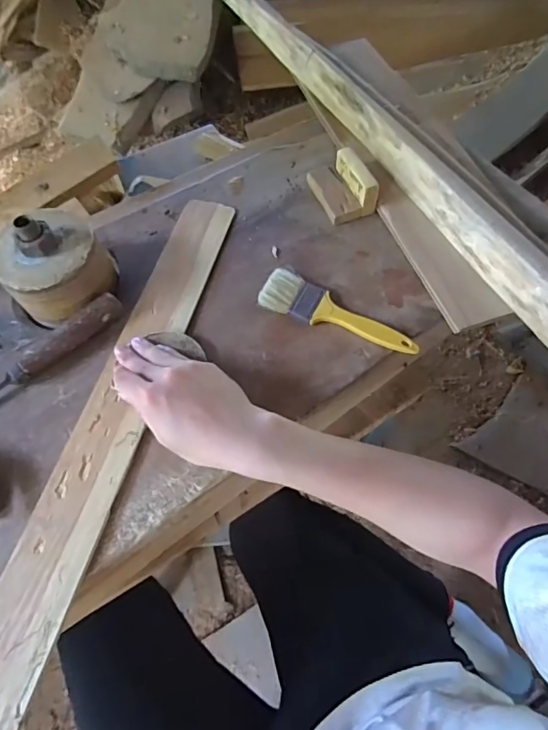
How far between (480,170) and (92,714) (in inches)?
31.86

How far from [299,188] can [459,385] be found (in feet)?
2.864

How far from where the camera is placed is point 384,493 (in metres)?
0.408

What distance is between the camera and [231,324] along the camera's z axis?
1.664 feet

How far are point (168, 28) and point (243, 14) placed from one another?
39.01 inches

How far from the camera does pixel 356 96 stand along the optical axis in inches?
22.92

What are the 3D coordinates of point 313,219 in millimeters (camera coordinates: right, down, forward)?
(50, -183, 567)

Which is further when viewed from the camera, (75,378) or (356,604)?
(356,604)

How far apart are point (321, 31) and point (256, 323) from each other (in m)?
2.107

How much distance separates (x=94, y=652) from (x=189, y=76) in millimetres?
1569

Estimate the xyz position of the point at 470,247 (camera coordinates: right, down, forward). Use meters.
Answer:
(0.221, -0.133, 0.501)

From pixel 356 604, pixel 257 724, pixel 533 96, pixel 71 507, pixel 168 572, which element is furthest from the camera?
pixel 533 96

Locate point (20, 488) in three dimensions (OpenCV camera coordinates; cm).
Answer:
(-22.6, 10.9, 45.1)

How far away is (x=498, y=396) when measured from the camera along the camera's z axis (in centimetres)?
124.0

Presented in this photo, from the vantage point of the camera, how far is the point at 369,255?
541 mm

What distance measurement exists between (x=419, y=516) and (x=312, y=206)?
0.379 meters

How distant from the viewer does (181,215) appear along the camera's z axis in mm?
578

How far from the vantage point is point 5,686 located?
0.386 m

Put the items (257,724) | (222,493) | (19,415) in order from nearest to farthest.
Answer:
(19,415) → (222,493) → (257,724)

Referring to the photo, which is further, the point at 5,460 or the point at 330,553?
the point at 330,553

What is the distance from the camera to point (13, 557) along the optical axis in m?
0.420

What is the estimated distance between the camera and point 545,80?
1467mm

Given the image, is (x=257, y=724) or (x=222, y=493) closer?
(x=222, y=493)
